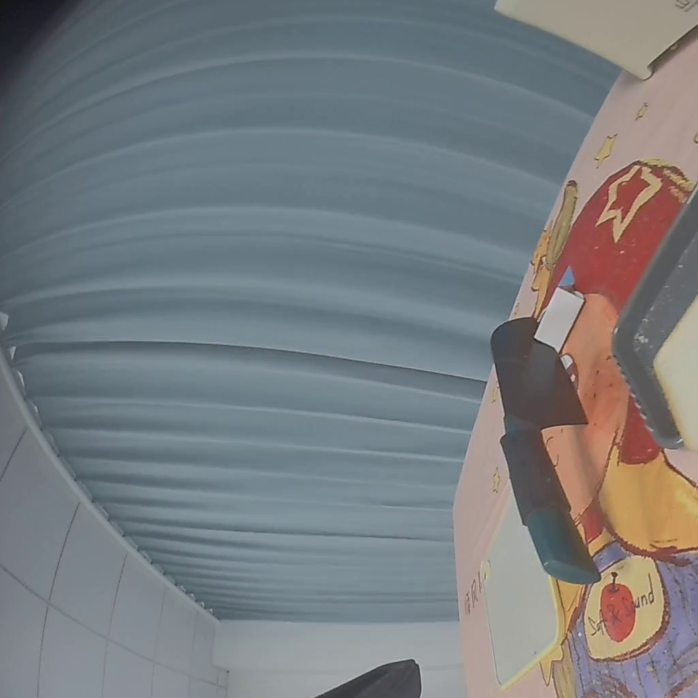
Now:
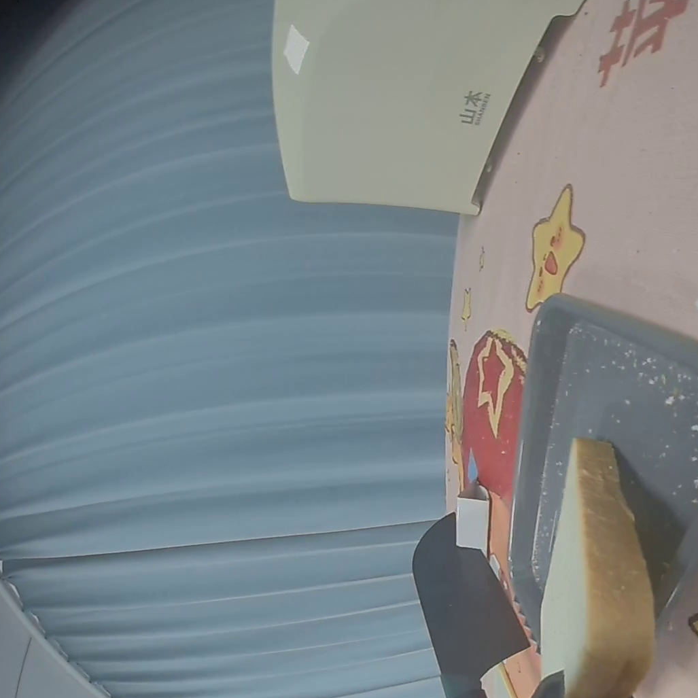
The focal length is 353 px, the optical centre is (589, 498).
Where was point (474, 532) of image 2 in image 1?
[557, 326]
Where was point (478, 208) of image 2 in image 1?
[650, 74]
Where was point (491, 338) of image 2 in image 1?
[637, 167]
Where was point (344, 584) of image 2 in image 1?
[360, 420]
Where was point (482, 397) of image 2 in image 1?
[607, 215]
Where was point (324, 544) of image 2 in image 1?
[354, 372]
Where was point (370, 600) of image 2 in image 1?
[381, 442]
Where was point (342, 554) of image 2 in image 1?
[368, 387]
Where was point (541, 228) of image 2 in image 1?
out of view
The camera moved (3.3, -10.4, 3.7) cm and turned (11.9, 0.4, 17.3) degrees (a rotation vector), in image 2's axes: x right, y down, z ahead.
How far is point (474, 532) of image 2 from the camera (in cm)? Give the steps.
In image 1: (557, 326)
Lens distortion: too large to triangulate
Depth by eye ≈ 28.7 cm
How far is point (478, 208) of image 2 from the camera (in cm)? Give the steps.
In image 1: (650, 74)
Lens distortion: too large to triangulate
Depth by eye ≈ 23.7 cm
